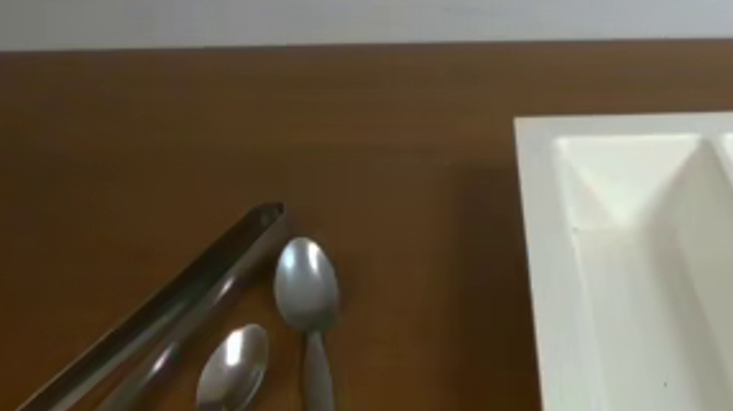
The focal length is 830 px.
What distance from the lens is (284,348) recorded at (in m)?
0.363

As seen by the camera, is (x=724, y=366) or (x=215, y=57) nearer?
(x=724, y=366)

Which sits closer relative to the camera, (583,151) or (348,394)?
(348,394)

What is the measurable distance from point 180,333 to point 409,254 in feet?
0.373

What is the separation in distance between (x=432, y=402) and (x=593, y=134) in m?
0.152

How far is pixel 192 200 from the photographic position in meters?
0.475

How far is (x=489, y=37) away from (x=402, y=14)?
0.217 ft

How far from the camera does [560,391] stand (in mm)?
259

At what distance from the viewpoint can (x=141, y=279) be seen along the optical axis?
0.418m

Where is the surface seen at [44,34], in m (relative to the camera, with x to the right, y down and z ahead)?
(-0.248, -0.133, 0.675)

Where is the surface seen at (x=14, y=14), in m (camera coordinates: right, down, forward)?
(-0.269, -0.147, 0.671)

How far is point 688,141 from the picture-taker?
0.380m

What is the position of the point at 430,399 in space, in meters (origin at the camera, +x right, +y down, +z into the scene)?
(0.026, 0.077, 0.329)

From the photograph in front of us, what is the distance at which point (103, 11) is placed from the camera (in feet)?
2.150

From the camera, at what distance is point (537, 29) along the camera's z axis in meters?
0.600

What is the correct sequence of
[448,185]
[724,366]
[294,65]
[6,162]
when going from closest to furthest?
[724,366], [448,185], [6,162], [294,65]

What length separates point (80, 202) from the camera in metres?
0.485

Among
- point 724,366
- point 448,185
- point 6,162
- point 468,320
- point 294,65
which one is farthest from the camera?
point 294,65

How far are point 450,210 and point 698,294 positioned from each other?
0.135 metres

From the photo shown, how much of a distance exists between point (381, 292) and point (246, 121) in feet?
0.671

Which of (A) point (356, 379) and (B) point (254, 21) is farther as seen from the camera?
(B) point (254, 21)

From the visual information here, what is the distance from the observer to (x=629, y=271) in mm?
382

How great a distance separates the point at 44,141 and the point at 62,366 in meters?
0.224
